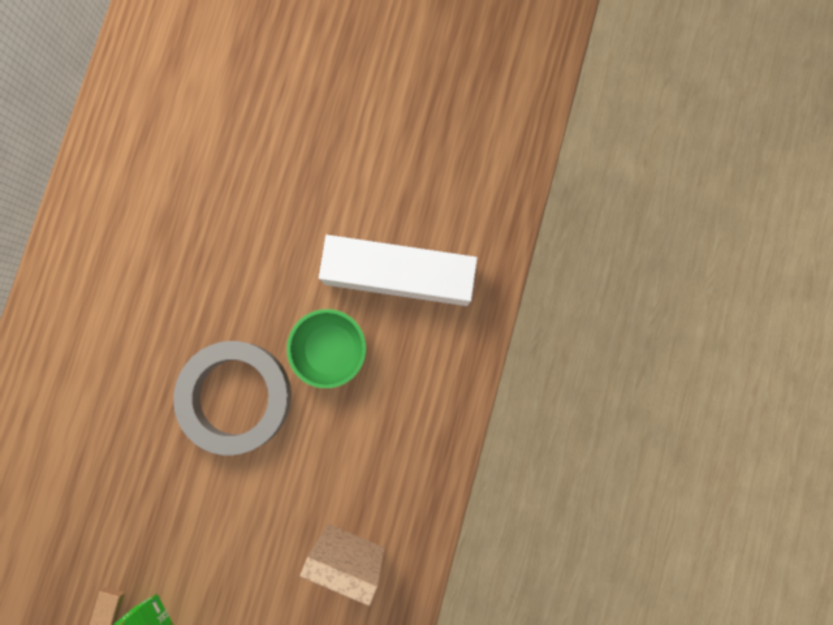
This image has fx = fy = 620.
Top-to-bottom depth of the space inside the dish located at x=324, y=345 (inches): 1.0 in
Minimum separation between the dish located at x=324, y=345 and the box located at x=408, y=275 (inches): 1.1 in
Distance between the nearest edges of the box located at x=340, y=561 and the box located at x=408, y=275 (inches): 9.4 in
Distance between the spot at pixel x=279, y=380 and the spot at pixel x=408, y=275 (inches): 6.5 in
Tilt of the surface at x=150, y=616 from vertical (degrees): 0°
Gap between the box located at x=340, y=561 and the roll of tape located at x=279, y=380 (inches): 4.0 in
